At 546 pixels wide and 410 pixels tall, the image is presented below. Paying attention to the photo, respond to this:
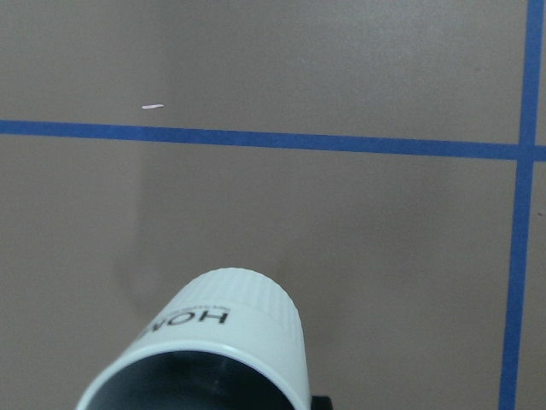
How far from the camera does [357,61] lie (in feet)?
0.860

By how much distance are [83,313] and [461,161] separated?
0.278 metres

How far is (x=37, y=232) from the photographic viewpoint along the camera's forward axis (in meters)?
0.281

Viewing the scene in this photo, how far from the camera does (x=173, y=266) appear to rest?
0.274m

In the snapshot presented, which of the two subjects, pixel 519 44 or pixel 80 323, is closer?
pixel 519 44

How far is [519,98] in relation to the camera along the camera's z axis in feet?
0.829

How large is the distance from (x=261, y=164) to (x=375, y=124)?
8.0 cm

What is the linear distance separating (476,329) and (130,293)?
0.233 metres

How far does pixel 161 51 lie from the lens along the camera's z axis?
0.274m

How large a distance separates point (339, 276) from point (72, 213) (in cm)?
19.1

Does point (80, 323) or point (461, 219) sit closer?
point (461, 219)

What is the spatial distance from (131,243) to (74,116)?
9.9 cm

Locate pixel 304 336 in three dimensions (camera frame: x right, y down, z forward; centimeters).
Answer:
(2.1, 8.9, 26.5)

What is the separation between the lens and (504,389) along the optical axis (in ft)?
0.831

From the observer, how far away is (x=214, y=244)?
0.889 feet

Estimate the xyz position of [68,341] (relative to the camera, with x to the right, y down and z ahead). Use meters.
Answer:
(-0.146, 0.098, 0.279)

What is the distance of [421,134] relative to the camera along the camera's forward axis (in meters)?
0.258

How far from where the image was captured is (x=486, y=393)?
0.835 ft

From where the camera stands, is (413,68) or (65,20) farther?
(65,20)

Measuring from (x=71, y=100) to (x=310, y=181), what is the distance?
17.9 centimetres

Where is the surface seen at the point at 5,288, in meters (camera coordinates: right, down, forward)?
(-0.194, 0.061, 0.283)
